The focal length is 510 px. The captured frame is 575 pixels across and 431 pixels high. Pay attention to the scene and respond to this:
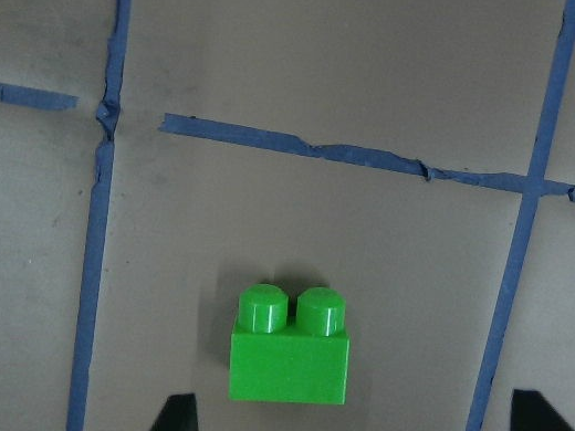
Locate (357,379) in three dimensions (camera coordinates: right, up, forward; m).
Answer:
(0.042, -0.099, 0.308)

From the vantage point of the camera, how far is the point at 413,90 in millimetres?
278

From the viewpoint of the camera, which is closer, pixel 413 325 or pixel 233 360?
pixel 233 360

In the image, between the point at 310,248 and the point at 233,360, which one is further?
the point at 310,248

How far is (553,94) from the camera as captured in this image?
0.910 feet

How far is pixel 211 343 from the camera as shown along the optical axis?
30.4 centimetres

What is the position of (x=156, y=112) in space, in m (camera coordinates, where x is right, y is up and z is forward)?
(-0.070, 0.056, 0.281)

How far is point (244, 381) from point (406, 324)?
10.0 centimetres

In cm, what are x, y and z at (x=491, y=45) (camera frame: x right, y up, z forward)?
(11.0, 9.2, 27.3)

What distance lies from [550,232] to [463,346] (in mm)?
84

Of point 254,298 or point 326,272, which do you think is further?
point 326,272

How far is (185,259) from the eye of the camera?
29.5 cm

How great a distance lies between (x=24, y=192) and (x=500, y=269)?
272 millimetres

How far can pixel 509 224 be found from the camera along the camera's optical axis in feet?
0.953

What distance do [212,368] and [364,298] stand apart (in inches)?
3.89

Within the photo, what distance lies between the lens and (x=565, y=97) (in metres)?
0.278

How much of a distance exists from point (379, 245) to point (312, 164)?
2.40 inches

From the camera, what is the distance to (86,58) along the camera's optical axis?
0.276m

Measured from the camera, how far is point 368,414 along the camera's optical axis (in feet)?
1.023

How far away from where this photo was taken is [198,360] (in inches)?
12.06

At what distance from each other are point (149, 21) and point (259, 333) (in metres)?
0.173
